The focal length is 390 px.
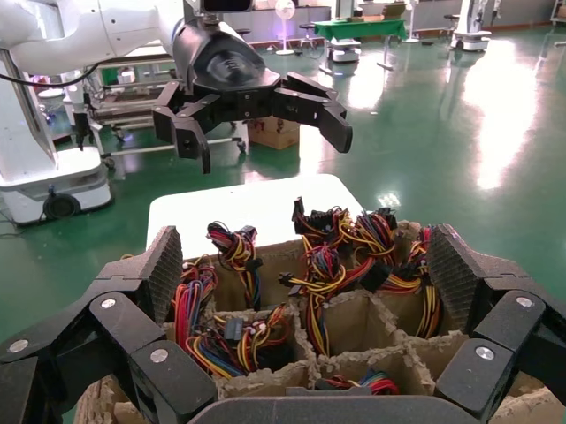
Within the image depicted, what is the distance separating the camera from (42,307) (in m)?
1.817

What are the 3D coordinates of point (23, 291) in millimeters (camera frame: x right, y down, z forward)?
(-1314, 405, 1913)

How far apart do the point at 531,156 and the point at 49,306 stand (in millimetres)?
3452

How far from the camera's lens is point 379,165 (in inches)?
117.82

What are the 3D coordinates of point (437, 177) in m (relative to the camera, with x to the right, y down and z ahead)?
(1.116, -0.246, 2.806)

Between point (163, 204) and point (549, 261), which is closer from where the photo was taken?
point (163, 204)

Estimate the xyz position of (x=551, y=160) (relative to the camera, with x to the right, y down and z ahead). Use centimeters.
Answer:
(207.6, -40.0, 299.3)

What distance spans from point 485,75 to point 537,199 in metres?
3.192

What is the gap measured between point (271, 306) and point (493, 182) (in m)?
2.694

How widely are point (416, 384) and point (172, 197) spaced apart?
935mm

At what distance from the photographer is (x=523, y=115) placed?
380.5 cm

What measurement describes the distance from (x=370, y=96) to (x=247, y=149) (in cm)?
191.6

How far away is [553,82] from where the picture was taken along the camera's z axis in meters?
4.714

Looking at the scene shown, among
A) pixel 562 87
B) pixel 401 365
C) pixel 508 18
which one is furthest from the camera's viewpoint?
pixel 508 18

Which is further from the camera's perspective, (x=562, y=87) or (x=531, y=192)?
(x=562, y=87)

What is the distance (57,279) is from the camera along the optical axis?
78.08 inches

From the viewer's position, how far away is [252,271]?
46.9 cm

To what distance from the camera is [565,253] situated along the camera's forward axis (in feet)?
6.756

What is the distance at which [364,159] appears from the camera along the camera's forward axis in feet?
10.102

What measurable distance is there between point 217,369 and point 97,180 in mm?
2395

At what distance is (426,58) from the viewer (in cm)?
590.6

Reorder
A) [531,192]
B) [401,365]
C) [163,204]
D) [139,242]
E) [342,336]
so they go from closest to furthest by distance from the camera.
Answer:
[401,365] → [342,336] → [163,204] → [139,242] → [531,192]
